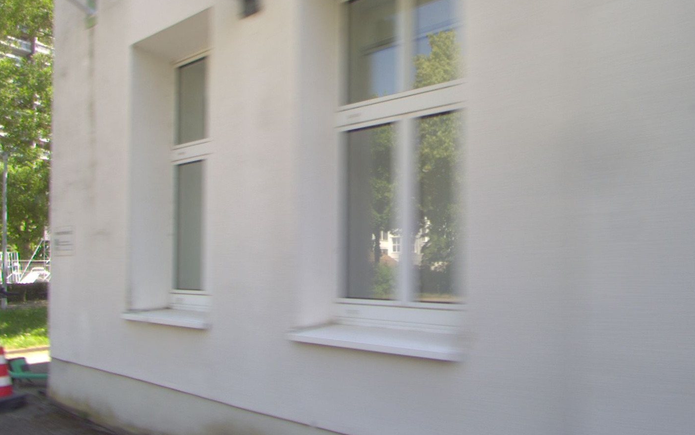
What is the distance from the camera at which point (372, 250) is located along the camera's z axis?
3794 mm

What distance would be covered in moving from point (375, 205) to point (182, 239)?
1990mm

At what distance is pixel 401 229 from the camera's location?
3074 mm

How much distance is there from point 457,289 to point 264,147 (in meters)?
1.62

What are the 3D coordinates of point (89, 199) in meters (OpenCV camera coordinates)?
(-2.48, -0.16, 4.91)

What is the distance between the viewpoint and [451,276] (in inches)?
133

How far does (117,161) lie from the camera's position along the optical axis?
4590mm

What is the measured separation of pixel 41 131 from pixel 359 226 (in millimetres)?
15153

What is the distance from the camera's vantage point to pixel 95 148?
4.84 m

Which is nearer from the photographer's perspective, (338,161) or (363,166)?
(338,161)

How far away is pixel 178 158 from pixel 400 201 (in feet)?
8.39

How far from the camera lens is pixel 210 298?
424 centimetres

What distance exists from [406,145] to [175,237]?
2601mm

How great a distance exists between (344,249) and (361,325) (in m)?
0.52

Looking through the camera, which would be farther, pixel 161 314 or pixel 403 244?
pixel 161 314

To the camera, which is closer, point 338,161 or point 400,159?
point 400,159

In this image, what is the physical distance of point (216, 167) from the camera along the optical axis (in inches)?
169

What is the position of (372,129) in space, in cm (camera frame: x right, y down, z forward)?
(18, -56, 328)

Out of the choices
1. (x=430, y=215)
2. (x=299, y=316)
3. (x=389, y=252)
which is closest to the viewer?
(x=299, y=316)

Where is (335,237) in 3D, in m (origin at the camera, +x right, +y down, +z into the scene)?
(-0.08, 0.13, 3.39)

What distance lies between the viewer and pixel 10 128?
16.6 metres

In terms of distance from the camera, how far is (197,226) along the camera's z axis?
194 inches

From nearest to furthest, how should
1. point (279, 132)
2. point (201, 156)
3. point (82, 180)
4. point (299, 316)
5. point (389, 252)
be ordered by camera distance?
point (299, 316), point (279, 132), point (389, 252), point (201, 156), point (82, 180)
